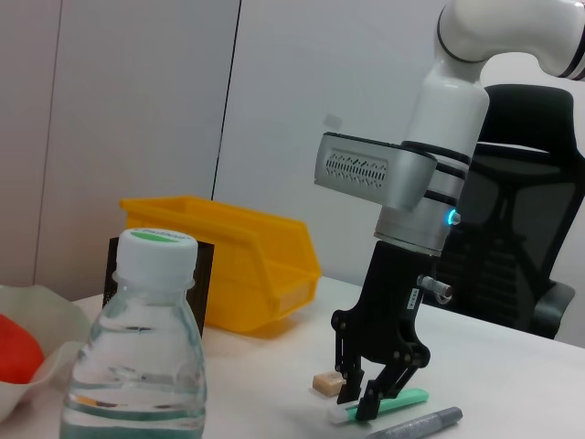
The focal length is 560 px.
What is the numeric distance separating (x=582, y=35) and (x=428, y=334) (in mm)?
437

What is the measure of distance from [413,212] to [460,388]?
254mm

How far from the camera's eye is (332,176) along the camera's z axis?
419 millimetres

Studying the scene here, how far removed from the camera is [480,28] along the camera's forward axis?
392mm

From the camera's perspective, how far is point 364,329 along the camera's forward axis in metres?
0.438

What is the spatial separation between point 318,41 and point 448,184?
0.578 m

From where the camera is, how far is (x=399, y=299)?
1.379ft

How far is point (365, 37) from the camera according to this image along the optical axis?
0.896 metres

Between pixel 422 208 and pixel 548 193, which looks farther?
pixel 548 193

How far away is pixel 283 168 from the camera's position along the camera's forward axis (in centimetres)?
96.4

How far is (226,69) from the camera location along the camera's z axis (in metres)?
0.951

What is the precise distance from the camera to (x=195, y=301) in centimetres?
52.5

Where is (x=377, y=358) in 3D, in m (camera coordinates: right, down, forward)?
(0.070, 0.105, 0.431)

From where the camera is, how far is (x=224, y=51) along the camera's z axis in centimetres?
93.2

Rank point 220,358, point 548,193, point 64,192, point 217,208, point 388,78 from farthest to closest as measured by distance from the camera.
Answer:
point 548,193 → point 388,78 → point 217,208 → point 64,192 → point 220,358

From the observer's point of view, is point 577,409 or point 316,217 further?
point 316,217

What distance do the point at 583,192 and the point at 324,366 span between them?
1325mm

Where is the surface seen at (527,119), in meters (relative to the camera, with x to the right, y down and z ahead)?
(0.731, -0.310, 1.703)

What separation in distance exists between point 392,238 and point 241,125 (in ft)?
1.988

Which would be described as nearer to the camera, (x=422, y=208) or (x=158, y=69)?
(x=422, y=208)

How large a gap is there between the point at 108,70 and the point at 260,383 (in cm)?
42.4

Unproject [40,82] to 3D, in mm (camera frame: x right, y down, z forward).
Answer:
(-261, -148, 598)

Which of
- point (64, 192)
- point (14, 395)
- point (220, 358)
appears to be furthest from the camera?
point (64, 192)
